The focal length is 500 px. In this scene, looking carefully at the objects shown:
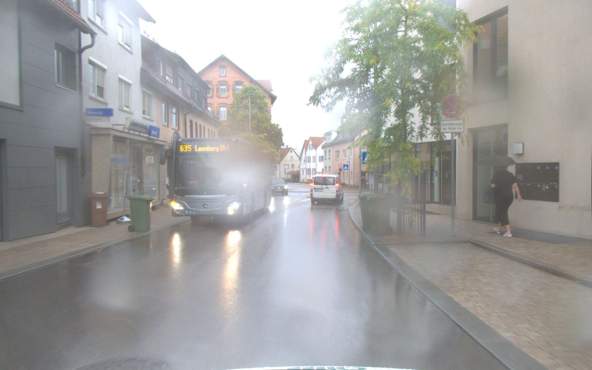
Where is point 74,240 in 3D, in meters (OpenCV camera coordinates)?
(-5.79, 1.41, 12.72)

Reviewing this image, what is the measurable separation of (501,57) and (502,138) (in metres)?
2.91

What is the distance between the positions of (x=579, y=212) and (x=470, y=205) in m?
4.27

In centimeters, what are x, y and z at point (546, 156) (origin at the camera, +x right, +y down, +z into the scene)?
(621, -61, 1257)

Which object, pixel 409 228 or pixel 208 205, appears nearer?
pixel 409 228

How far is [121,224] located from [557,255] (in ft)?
44.8

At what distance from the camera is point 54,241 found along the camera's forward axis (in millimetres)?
12415

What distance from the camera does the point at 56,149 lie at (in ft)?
47.7

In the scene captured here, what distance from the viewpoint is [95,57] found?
1756cm

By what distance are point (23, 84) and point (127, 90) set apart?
376 inches

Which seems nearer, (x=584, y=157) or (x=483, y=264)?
(x=483, y=264)

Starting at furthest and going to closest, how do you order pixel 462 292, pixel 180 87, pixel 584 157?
pixel 180 87
pixel 584 157
pixel 462 292

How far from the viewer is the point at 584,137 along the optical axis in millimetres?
11468

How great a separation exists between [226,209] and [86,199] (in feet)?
15.1

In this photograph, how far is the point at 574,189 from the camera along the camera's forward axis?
1176cm

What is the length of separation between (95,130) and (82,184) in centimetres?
188

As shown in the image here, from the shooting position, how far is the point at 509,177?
479 inches

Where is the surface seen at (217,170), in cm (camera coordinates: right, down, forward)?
(-288, -37, 1726)

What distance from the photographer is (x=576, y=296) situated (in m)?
6.42

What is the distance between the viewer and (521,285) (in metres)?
7.17

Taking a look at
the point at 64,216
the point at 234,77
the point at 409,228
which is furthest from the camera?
the point at 234,77

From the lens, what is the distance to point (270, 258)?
9927mm

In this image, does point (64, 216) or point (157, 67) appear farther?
point (157, 67)
